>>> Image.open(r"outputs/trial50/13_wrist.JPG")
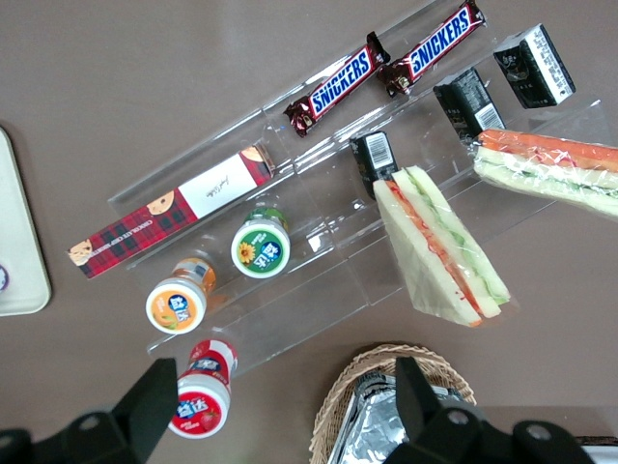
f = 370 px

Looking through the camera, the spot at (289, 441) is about 60.9 cm away.
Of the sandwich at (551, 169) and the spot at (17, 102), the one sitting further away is the spot at (17, 102).
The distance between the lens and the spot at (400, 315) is 56.1 cm.
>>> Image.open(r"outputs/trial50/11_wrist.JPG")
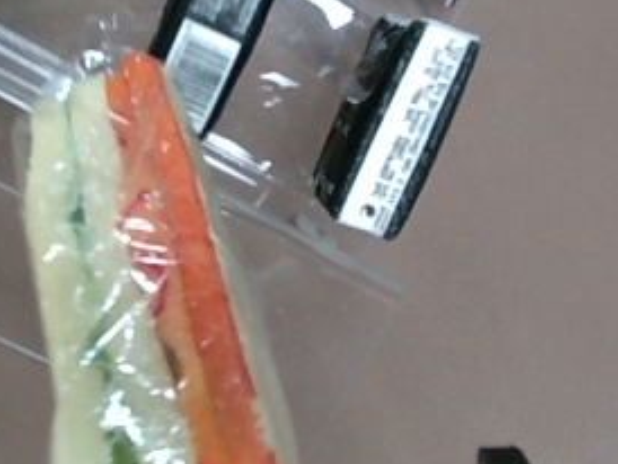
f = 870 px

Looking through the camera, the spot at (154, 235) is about 22.4 cm away.
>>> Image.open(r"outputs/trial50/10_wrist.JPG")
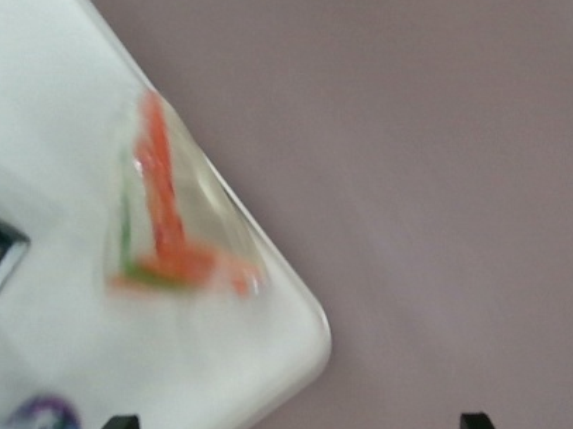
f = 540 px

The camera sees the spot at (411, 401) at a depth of 39.8 cm.
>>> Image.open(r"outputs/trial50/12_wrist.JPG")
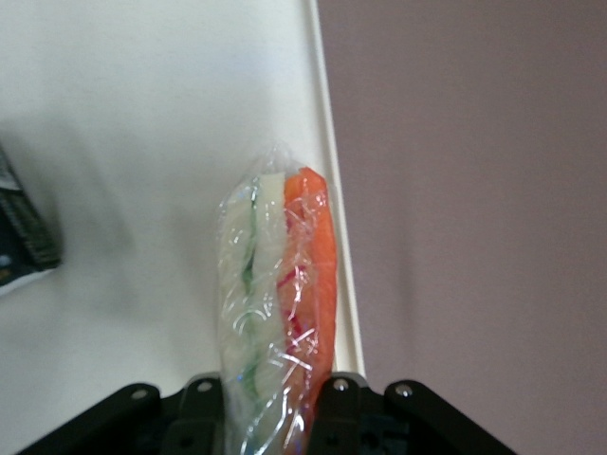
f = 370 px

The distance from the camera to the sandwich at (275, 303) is 11.8 cm.
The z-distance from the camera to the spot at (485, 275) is 21.7 cm.
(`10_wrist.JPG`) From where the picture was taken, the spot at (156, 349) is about 40.2 cm away.
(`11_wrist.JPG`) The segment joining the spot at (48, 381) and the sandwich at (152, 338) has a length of 24.8 cm.
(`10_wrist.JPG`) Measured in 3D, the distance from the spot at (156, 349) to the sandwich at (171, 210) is 10.2 cm.
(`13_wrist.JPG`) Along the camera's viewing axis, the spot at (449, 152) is 49.9 cm out.
